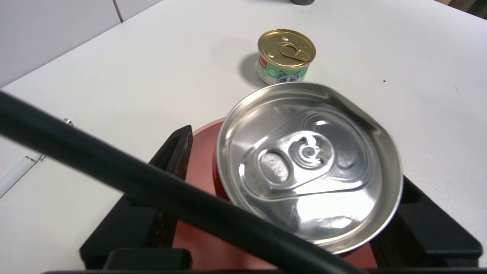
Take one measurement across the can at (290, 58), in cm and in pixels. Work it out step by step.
Actual span ≈ 5.9 cm
Endpoints: (259, 54), (311, 61)
Span in pixels = √((311 - 259)² + (61 - 54)²) = 52 px
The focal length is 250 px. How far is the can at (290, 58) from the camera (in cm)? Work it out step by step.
Distance = focal length · actual span / span in pixels = 250 · 5.9 / 52 = 28.4 cm
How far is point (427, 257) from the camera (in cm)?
6.2
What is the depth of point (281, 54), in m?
0.27
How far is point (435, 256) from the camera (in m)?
0.06
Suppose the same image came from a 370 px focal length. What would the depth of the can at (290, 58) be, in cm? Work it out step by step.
Distance = focal length · actual span / span in pixels = 370 · 5.9 / 52 = 42.0 cm
